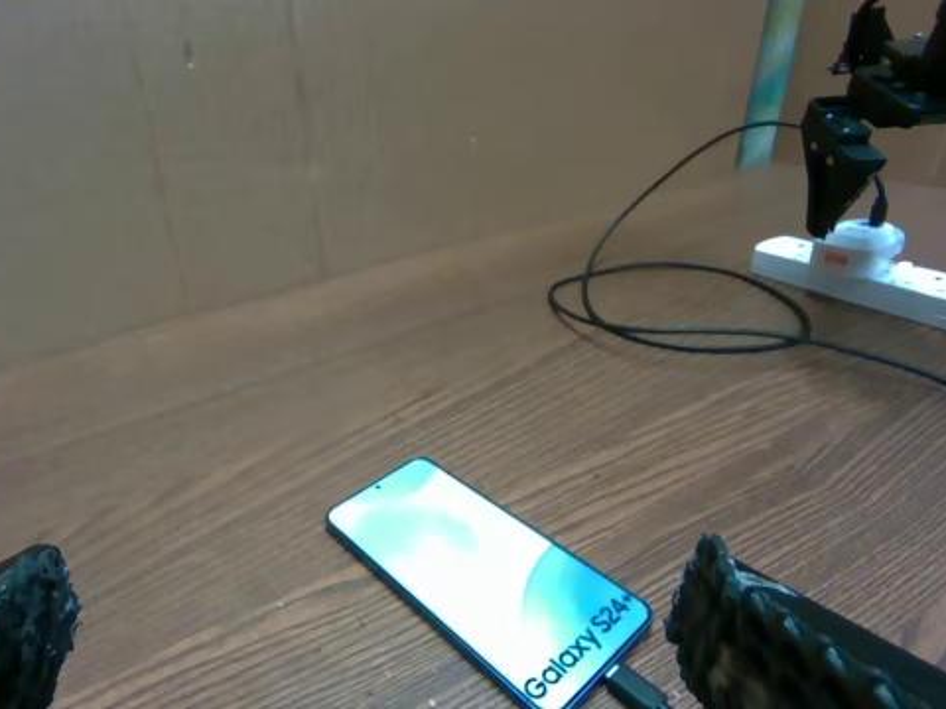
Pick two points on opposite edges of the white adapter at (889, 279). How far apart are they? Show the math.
Physical span ≈ 6.5 cm
Edge pixels: (880, 311), (903, 233)
Span in pixels = √((903 - 880)² + (311 - 233)²) = 81 px
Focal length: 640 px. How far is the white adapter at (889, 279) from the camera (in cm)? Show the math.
Distance = focal length × physical span / span in pixels = 640 × 6.5 / 81 = 51.4 cm
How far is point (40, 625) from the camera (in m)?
0.09
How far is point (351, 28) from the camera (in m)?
0.60
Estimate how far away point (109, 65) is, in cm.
51.6
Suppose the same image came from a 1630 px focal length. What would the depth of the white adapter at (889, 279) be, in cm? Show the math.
Distance = focal length × physical span / span in pixels = 1630 × 6.5 / 81 = 130.8 cm
